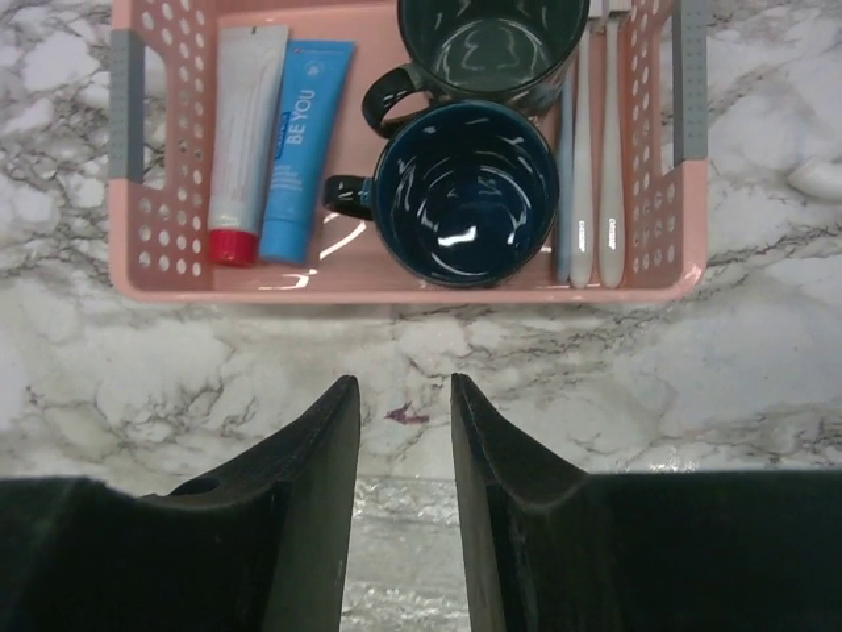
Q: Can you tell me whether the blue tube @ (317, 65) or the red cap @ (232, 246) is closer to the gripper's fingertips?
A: The red cap
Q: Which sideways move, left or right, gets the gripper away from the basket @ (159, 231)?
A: Right
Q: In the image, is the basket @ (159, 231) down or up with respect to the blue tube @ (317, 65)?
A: Down
